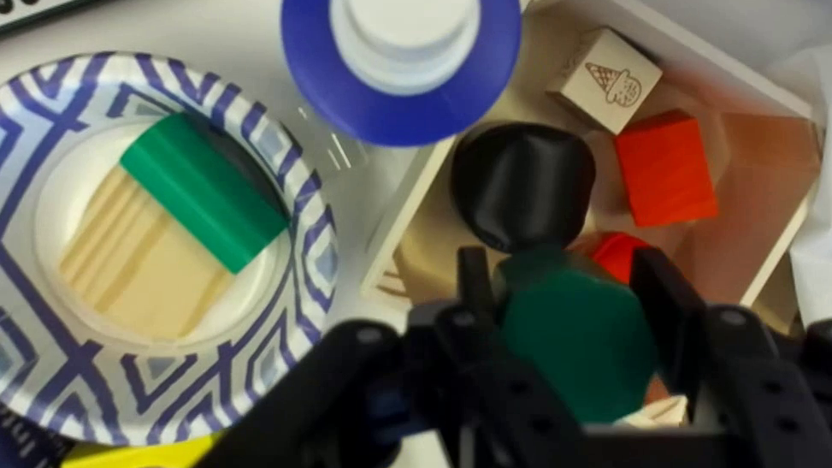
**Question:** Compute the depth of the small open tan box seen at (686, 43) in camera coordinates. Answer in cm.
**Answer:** 22.0 centimetres.

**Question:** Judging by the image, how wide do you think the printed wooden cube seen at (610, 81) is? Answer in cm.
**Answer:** 3.2 centimetres.

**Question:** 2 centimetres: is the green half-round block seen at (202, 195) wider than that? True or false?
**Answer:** True.

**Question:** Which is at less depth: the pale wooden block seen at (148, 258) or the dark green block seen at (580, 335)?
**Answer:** The dark green block.

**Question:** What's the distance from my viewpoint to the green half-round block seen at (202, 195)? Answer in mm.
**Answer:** 239 millimetres.

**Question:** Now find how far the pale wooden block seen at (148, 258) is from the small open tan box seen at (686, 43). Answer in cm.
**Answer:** 22.8 centimetres.

